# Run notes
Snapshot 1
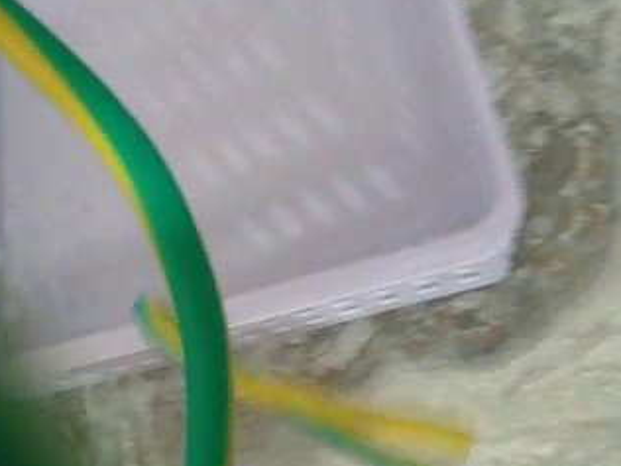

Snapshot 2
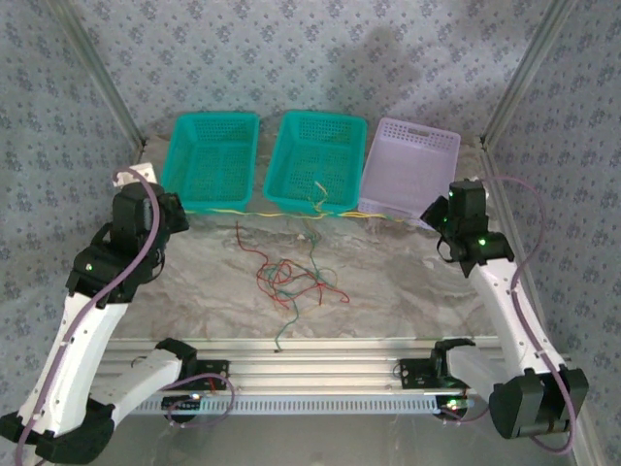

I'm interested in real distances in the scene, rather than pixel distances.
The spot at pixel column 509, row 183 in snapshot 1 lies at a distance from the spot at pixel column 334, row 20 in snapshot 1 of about 16.4 cm.
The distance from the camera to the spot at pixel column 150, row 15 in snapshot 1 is 40.0 cm.
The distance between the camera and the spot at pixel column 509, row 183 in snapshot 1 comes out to 23.0 cm.
